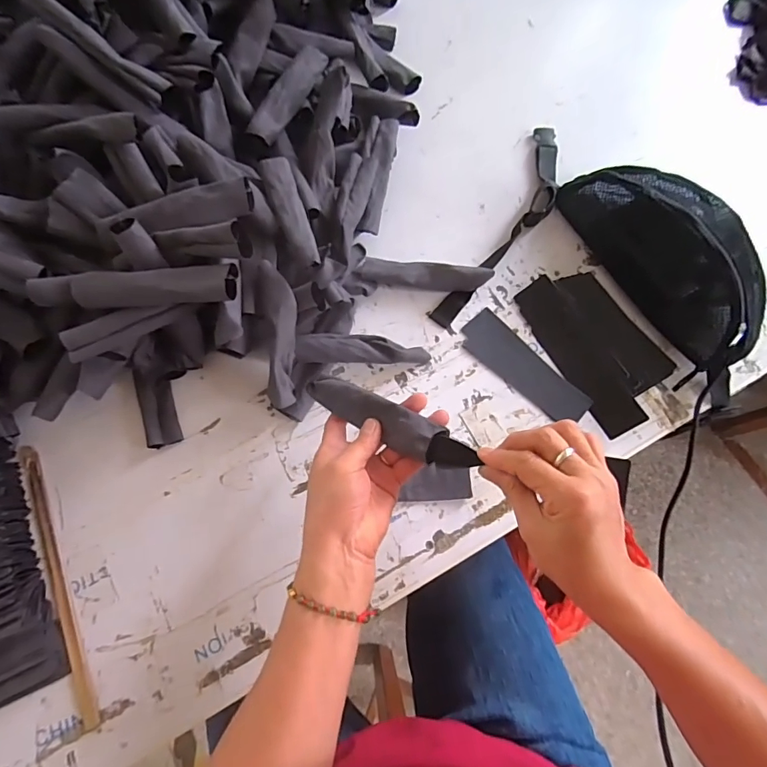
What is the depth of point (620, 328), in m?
0.513
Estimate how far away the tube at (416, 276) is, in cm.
53.3
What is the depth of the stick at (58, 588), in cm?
43.2
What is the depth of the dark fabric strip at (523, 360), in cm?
51.7
